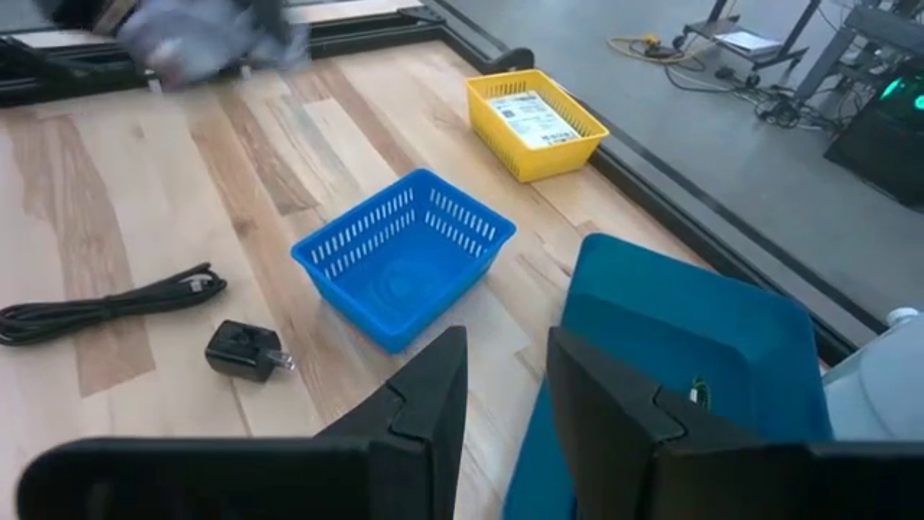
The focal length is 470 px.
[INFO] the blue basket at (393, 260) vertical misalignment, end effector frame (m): 0.095 down
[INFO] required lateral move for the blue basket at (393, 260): left
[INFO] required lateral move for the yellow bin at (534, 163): right
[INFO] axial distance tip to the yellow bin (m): 0.420
